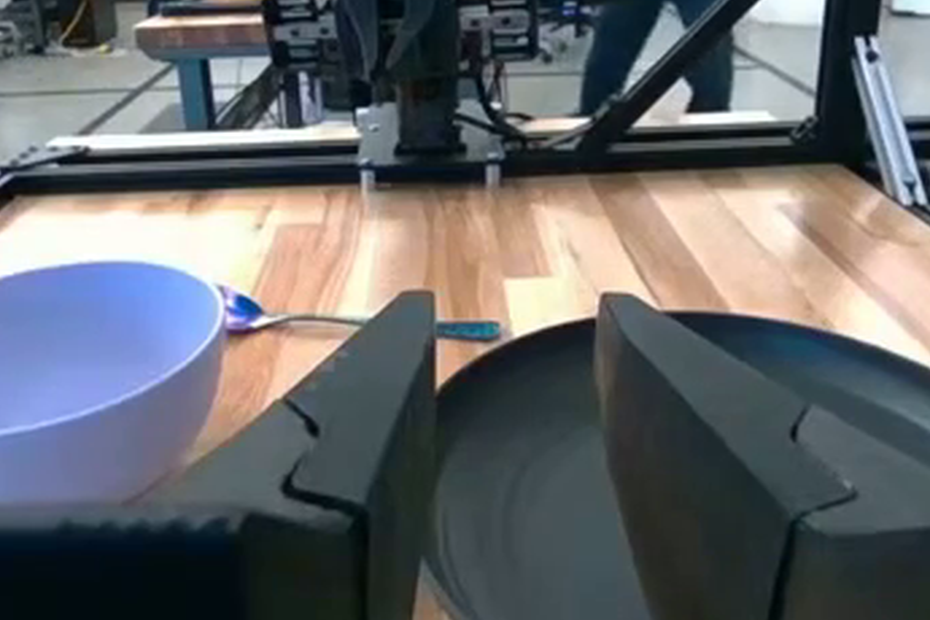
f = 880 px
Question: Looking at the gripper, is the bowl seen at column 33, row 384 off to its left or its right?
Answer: left

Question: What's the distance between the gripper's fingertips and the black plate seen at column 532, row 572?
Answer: 26 centimeters

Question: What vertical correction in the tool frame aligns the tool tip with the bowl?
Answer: down by 18 centimeters

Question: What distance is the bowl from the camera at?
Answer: 41 centimeters

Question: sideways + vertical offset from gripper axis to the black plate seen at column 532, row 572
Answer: right by 2 centimeters, down by 20 centimeters

